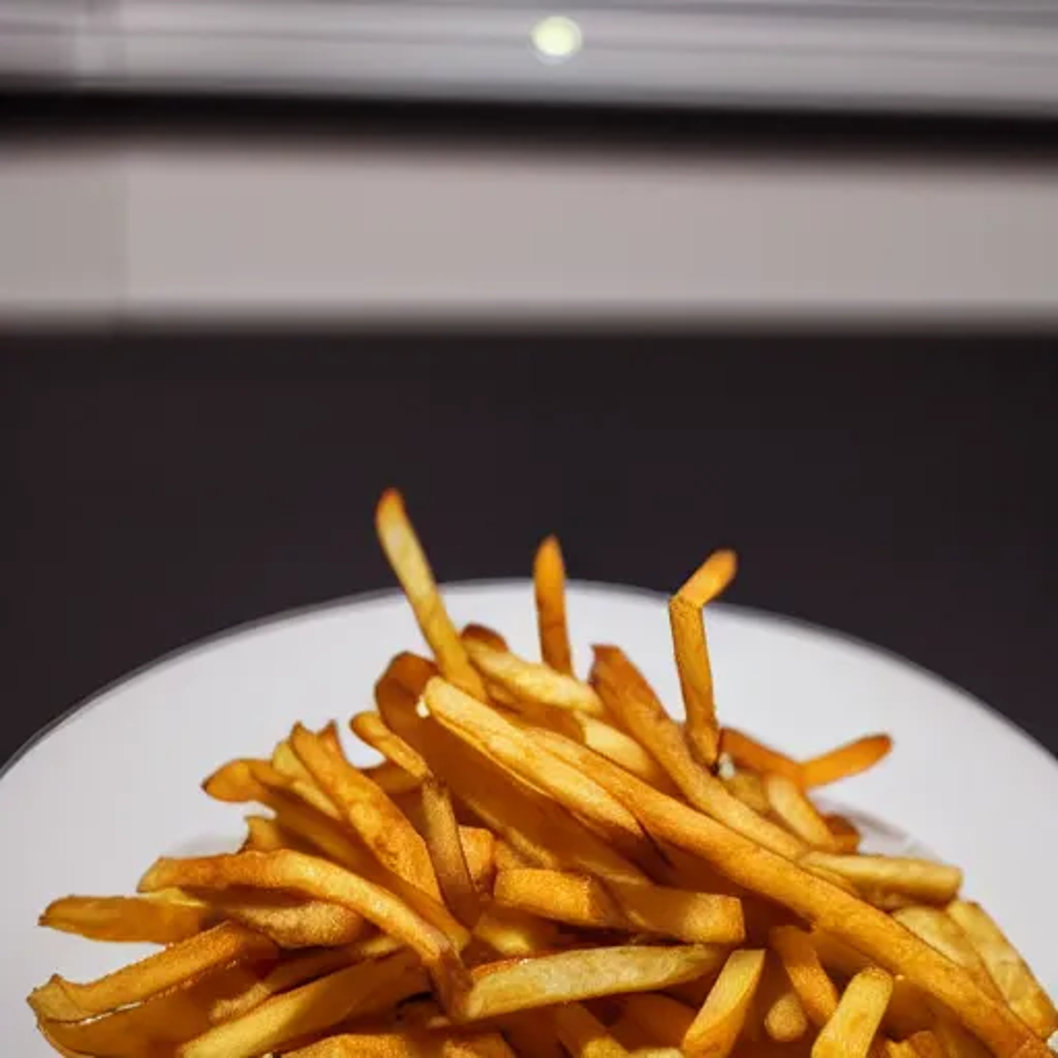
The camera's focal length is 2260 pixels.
If I'm looking through this camera, how far away is the surface at (844, 608)? [cm] 73.4 cm
what is distance of the golden french fry at (310, 887) to the camera
[cm] 48.9 cm
Please verify whether the lens is less than 27 cm from the french fries at (552, 606). Yes or no? no
Estimate how far from the lens the surface at (403, 906) is. [cm] 48.5 cm
distance from camera to the surface at (34, 629)? [cm] 68.9 cm
Depth estimate for the surface at (71, 856), please. [cm] 56.9 cm
